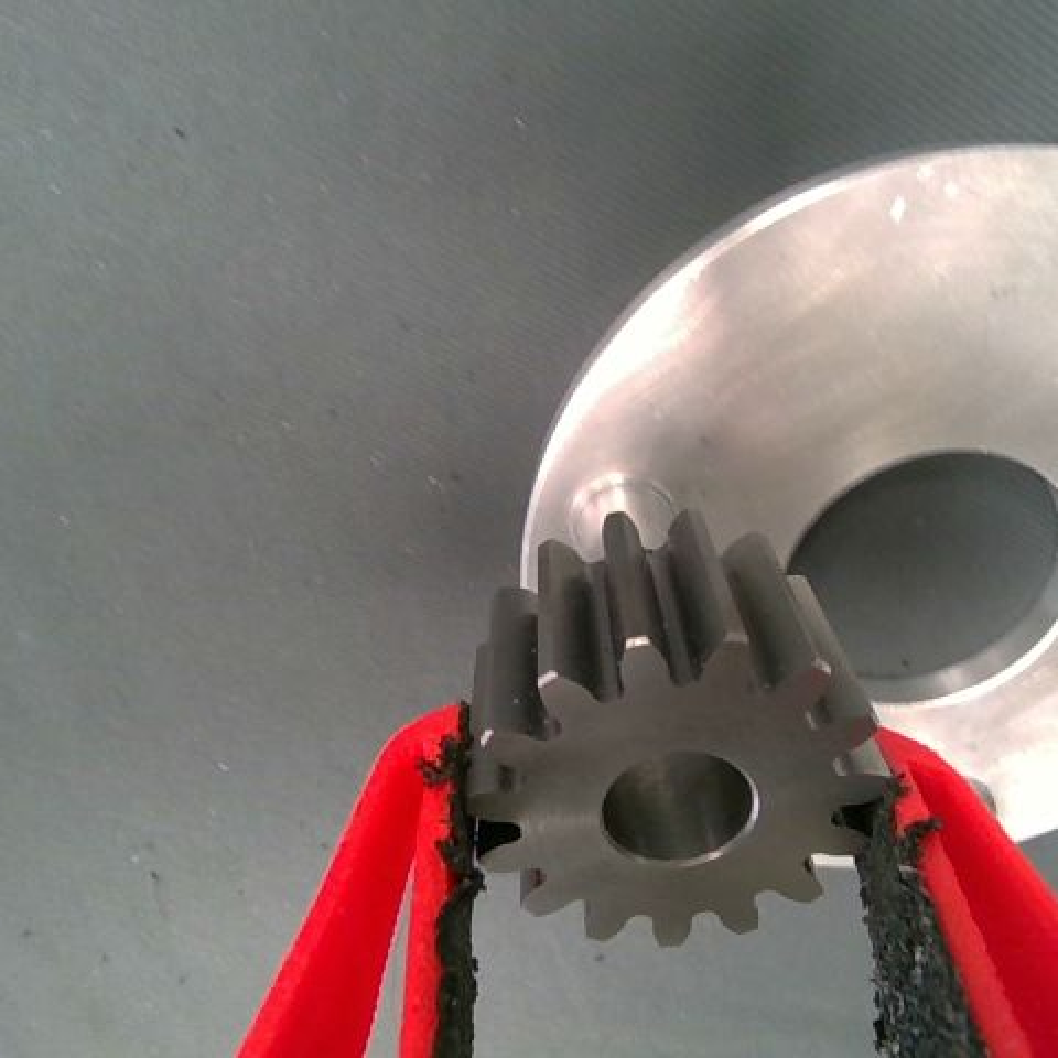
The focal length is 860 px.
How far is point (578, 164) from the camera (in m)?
0.119
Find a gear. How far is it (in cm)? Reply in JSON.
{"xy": [675, 726], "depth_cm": 7.9}
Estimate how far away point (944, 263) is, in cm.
12.0
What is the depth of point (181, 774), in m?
0.170
